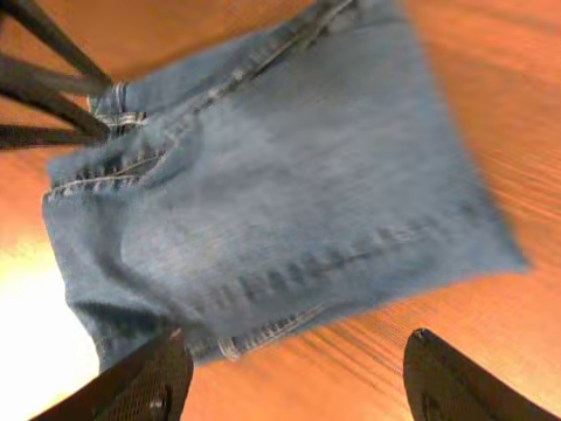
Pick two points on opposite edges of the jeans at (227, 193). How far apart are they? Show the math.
True span ≈ 38.2 cm
Edges: (54, 247), (453, 125)
Apparent span = √((453 − 54)² + (247 − 125)²) = 417 px
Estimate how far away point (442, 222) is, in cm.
28.9
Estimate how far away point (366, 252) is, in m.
0.300
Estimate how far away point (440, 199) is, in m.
0.292
